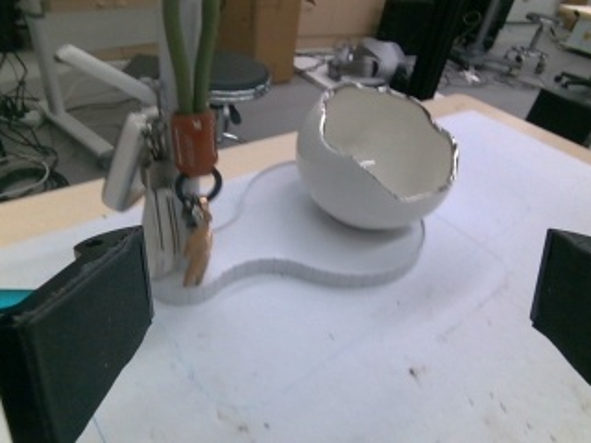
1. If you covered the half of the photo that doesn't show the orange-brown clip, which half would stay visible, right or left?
Left
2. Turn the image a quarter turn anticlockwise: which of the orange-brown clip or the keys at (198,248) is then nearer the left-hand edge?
The orange-brown clip
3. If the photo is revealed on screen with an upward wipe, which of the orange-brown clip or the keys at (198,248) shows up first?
The keys
